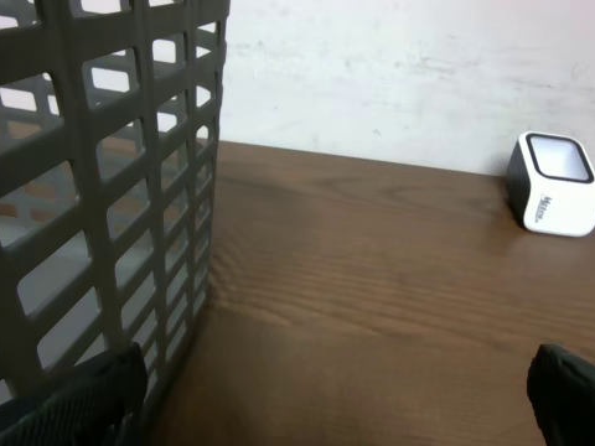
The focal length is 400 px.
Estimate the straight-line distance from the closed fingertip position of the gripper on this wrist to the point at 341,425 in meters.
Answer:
0.190

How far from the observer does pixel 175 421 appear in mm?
256

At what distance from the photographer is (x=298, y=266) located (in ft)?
1.274

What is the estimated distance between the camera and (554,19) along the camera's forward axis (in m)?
0.480

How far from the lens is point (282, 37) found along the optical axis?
0.550 metres

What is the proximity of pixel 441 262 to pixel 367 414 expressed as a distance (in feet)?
0.644

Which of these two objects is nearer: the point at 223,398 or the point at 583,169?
the point at 223,398

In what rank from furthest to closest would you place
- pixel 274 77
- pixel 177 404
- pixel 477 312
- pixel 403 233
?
pixel 274 77
pixel 403 233
pixel 477 312
pixel 177 404

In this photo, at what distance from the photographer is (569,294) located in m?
0.371

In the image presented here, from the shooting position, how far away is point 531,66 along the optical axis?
0.512 m

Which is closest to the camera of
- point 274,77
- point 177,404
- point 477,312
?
point 177,404

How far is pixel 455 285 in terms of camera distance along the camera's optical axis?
1.234ft

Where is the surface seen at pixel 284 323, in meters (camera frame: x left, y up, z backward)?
(0.010, -0.081, -0.327)

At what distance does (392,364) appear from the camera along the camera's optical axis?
296mm

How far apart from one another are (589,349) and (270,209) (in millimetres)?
340

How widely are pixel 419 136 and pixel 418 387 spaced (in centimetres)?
40.4

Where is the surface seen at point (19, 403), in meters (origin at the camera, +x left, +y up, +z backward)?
(0.047, -0.030, -0.072)

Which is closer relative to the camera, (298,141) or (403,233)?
(403,233)

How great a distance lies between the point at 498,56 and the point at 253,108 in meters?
0.351

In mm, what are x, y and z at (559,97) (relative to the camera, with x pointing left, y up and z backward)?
(-364, 175, -524)

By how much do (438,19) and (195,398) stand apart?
20.12 inches

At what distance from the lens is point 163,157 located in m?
0.181

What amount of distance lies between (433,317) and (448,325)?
0.014 meters

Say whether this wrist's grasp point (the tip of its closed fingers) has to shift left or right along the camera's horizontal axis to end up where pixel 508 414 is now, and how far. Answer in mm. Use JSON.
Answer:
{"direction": "right", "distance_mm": 139}

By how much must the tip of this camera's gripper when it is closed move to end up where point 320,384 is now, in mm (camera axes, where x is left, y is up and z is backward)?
(-8, -79, -186)

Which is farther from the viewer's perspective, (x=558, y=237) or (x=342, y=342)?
(x=558, y=237)

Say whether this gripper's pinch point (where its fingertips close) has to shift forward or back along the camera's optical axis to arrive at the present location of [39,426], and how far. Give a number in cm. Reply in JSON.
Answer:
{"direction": "back", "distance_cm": 2.4}
